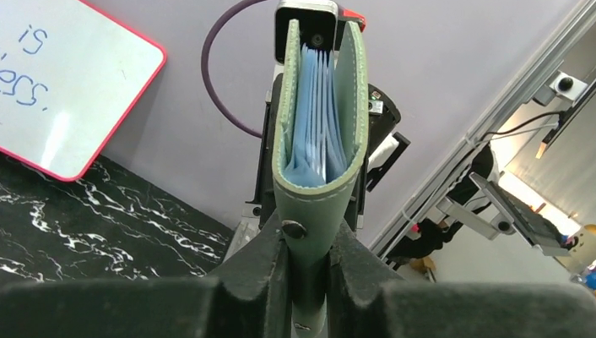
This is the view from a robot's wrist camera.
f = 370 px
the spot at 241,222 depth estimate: 85 cm
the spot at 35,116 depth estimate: 61 cm
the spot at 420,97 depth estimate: 73 cm
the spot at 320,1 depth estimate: 25 cm
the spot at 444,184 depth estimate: 77 cm
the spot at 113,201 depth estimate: 68 cm
